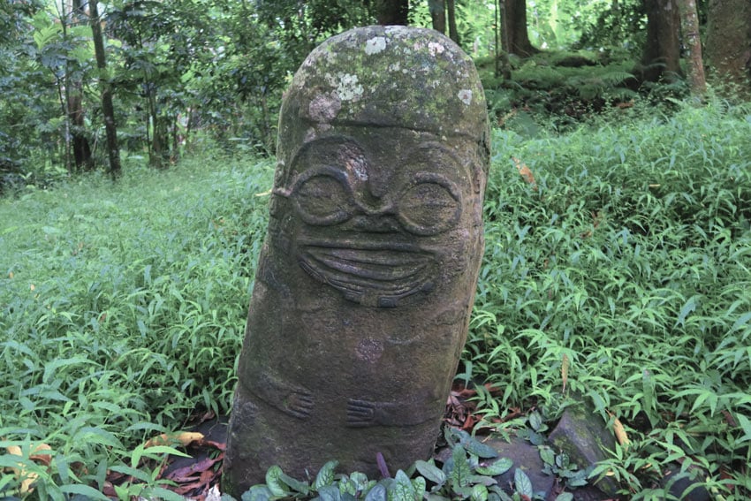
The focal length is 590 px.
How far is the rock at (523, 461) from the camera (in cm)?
239.8
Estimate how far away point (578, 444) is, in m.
2.463
